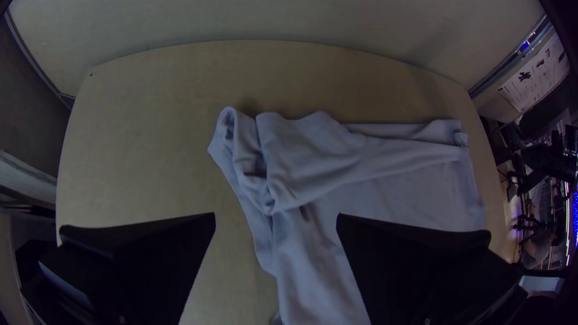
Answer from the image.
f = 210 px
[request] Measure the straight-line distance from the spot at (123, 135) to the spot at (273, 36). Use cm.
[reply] 34.2 cm.
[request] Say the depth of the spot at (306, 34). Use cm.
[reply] 37.8 cm.
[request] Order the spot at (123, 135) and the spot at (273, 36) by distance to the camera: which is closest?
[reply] The spot at (123, 135).
